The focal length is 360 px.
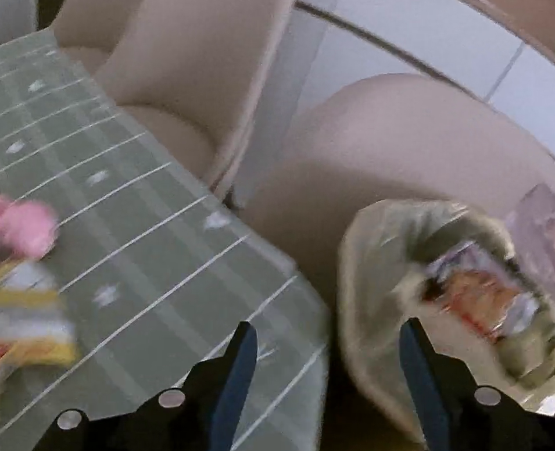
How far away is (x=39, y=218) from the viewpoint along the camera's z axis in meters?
0.192

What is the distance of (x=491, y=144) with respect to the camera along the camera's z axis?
306 millimetres

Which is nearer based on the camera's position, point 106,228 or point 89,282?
point 89,282

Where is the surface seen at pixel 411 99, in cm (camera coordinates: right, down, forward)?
(12.1, -11.9, 30.1)

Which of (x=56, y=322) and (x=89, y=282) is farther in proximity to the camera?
(x=89, y=282)

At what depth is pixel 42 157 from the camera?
0.862ft

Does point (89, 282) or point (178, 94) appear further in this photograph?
point (178, 94)

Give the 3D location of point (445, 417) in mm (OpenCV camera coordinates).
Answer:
(36, 42, 63)

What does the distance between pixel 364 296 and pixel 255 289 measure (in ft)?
0.241

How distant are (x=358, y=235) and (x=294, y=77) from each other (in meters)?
0.751

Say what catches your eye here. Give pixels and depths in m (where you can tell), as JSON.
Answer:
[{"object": "pale trash bag", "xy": [451, 304]}, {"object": "green checked tablecloth", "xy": [125, 222], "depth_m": 0.247}, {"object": "pink wrapper", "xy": [3, 217]}, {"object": "orange snack wrapper", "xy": [480, 298], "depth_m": 0.232}]

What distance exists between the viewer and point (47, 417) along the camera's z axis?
150mm

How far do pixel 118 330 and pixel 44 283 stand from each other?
0.178 ft

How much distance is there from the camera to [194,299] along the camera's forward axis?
0.224 m

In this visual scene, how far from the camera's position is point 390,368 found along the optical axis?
0.209 metres

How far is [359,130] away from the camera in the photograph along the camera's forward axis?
31.0 centimetres

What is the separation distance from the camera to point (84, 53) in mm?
962

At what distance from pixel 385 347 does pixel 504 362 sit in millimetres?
160
